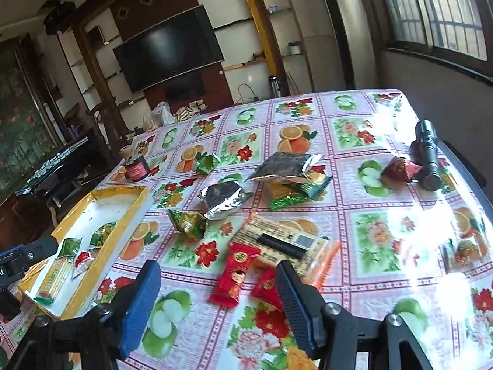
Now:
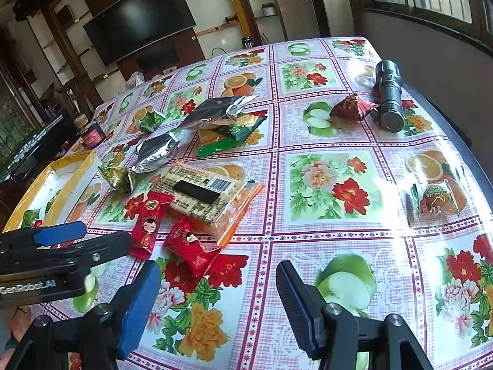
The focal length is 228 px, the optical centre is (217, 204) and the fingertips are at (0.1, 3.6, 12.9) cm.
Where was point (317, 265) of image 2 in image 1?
[386, 308]
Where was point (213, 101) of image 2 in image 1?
[284, 157]
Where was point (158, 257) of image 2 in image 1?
[246, 306]
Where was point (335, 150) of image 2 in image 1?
[390, 209]
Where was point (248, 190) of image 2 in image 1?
[327, 247]
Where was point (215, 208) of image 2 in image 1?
[304, 263]
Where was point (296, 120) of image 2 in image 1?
[353, 178]
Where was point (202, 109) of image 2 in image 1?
[275, 163]
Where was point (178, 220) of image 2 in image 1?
[263, 271]
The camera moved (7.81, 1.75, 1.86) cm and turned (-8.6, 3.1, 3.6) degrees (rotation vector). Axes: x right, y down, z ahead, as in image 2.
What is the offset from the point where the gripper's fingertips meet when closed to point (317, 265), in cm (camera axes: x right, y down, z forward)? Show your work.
Same point in image 1: (386, 308)
Lens distortion: too large to triangulate
Estimated depth ≈ 15.0 cm
Right of the camera ≈ 7.2 cm
Down from the camera ≈ 4.4 cm
Offset = (right, down, depth) − fingertips = (7.2, 4.4, 15.0) − (0.1, 3.6, 12.9) = (7.1, 0.8, 2.1) cm
Is that point where the fingertips would close? no
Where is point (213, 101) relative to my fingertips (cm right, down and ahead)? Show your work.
Same point in image 1: (284, 157)
Lens distortion: too large to triangulate
Estimated depth ≈ 28.3 cm
Right of the camera ≈ -0.6 cm
Down from the camera ≈ -13.7 cm
Offset = (right, down, depth) − fingertips = (-0.6, -13.7, 28.3) − (0.1, 3.6, 12.9) = (-0.7, -17.3, 15.4) cm
Is that point where the fingertips would close? no
